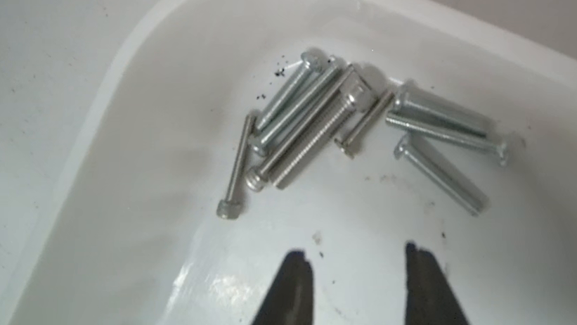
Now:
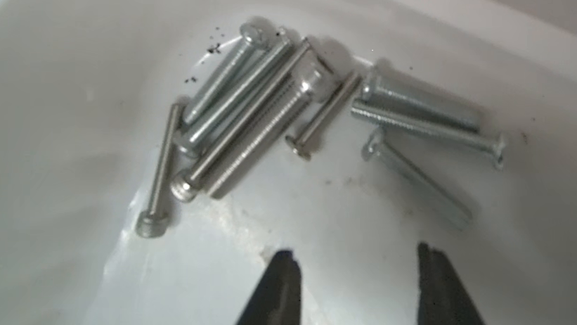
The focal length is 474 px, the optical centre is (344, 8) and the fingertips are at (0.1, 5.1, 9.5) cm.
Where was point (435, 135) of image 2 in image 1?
[451, 139]
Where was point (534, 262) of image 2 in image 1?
[530, 247]
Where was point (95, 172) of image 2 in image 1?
[187, 167]
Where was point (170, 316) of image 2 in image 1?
[238, 284]
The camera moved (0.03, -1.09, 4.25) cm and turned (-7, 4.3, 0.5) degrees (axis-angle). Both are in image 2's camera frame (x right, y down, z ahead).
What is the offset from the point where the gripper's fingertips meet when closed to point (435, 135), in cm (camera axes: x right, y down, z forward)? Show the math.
In image 1: (451, 139)
Lens distortion: small
With the camera's turn undone = (451, 139) rotated by (7, -4.3, -0.5) degrees = (413, 76)
Parallax in y = 76 - 135 = -59 px
Pixels from centre = 76 - 8 = 68 px
Depth = (focal length * move down - pixels from centre * move ahead) / parallax = (474 * (-1.09) - 68 * 4.25) / (-59) = (-516.66 - 289) / (-59) = -805.66 / (-59) = 13.7 cm
Right of the camera: about 2.6 cm
Down from the camera: about 3.4 cm
From the fingertips = (right, down, depth) - fingertips = (2.6, 3.4, 13.7) - (0.1, 5.1, 9.5) = (2.5, -1.7, 4.2) cm
Between the fingers? no
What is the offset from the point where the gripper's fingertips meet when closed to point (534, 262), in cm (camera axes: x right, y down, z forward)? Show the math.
In image 1: (530, 247)
Lens distortion: small
With the camera's turn undone = (530, 247) rotated by (7, -4.3, -0.5) degrees = (484, 172)
Parallax in y = 172 - 262 = -90 px
Pixels from centre = 172 - 8 = 164 px
Depth = (focal length * move down - pixels from centre * move ahead) / parallax = (474 * (-1.09) - 164 * 4.25) / (-90) = (-516.66 - 697) / (-90) = -1213.66 / (-90) = 13.5 cm
Right of the camera: about 5.4 cm
Down from the camera: about 6.8 cm
From the fingertips = (right, down, depth) - fingertips = (5.4, 6.8, 13.5) - (0.1, 5.1, 9.5) = (5.3, 1.7, 4.0) cm
Between the fingers? no
